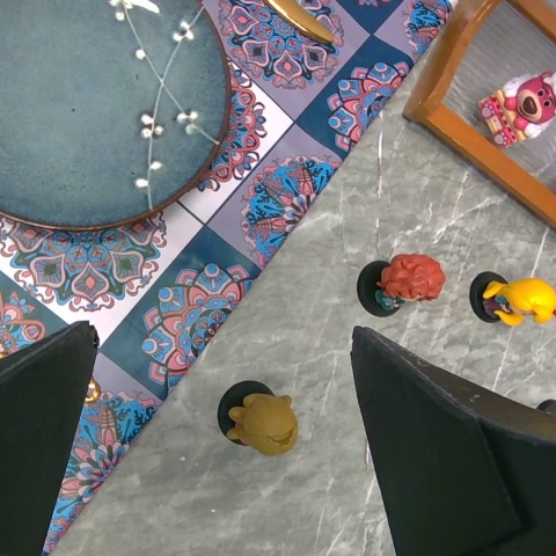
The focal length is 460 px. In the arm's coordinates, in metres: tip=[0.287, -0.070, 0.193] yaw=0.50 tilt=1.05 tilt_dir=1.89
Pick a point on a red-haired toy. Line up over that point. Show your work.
Red-haired toy: at (412, 277)
Spot straight below the gripper: (154, 338)
Offset right in the image ≈ 0.177 m
Offset up in the image ≈ 0.047 m
Image right, in the arm's axes = (cos(yaw), sin(yaw)) = (cos(0.50), sin(0.50)) = (0.878, 0.479)
Image up, in the arm's axes = (-sin(yaw), cos(yaw)) = (-0.479, 0.878)
Move = offset right × image right + offset up × image up = 0.177 × (0.878, 0.479) + 0.047 × (-0.479, 0.878) = (0.133, 0.126) m
Target = tip + move = (0.287, -0.070) + (0.133, 0.126) = (0.420, 0.056) m
Distance to move = √(0.133² + 0.126²) = 0.183 m
Lined up already (within 0.02 m)? 0.183 ≥ 0.02, so no
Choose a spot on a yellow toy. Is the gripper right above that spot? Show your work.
Yellow toy: at (498, 300)
Spot straight below the gripper: (154, 338)
Offset right in the image ≈ 0.287 m
Offset up in the image ≈ 0.037 m
Image right, in the arm's axes = (cos(yaw), sin(yaw)) = (cos(0.50), sin(0.50)) = (0.878, 0.479)
Image up, in the arm's axes = (-sin(yaw), cos(yaw)) = (-0.479, 0.878)
Move = offset right × image right + offset up × image up = 0.287 × (0.878, 0.479) + 0.037 × (-0.479, 0.878) = (0.234, 0.170) m
Target = tip + move = (0.287, -0.070) + (0.234, 0.170) = (0.521, 0.100) m
Distance to move = √(0.234² + 0.170²) = 0.289 m
Lined up (within 0.02 m)? 0.289 ≥ 0.02, so no
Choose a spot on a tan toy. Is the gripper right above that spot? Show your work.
Tan toy: at (256, 417)
Spot straight below the gripper: (154, 338)
Offset right in the image ≈ 0.062 m
Offset up in the image ≈ -0.050 m
Image right, in the arm's axes = (cos(yaw), sin(yaw)) = (cos(0.50), sin(0.50)) = (0.878, 0.479)
Image up, in the arm's axes = (-sin(yaw), cos(yaw)) = (-0.479, 0.878)
Move = offset right × image right + offset up × image up = 0.062 × (0.878, 0.479) + (-0.050) × (-0.479, 0.878) = (0.078, -0.014) m
Target = tip + move = (0.287, -0.070) + (0.078, -0.014) = (0.365, -0.084) m
Distance to move = √(0.078² + (-0.014)²) = 0.079 m
Lined up (within 0.02 m)? 0.079 ≥ 0.02, so no
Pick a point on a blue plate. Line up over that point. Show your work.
Blue plate: at (31, 101)
Spot straight below the gripper: (154, 338)
Offset right in the image ≈ -0.090 m
Offset up in the image ≈ 0.155 m
Image right, in the arm's axes = (cos(yaw), sin(yaw)) = (cos(0.50), sin(0.50)) = (0.878, 0.479)
Image up, in the arm's axes = (-sin(yaw), cos(yaw)) = (-0.479, 0.878)
Move = offset right × image right + offset up × image up = -0.090 × (0.878, 0.479) + 0.155 × (-0.479, 0.878) = (-0.153, 0.093) m
Target = tip + move = (0.287, -0.070) + (-0.153, 0.093) = (0.134, 0.023) m
Distance to move = √((-0.153)² + 0.093²) = 0.179 m
Lined up already (within 0.02 m)? 0.179 ≥ 0.02, so no
